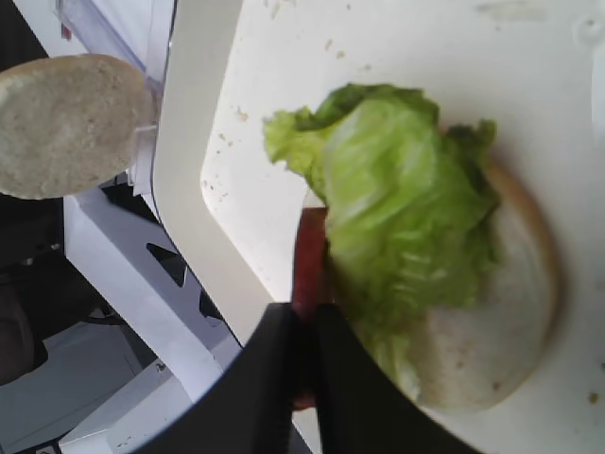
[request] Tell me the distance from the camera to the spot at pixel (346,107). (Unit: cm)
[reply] 12.0
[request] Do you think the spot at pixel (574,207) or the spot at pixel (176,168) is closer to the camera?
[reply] spot at pixel (574,207)
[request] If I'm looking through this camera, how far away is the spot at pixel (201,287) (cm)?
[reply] 23.6
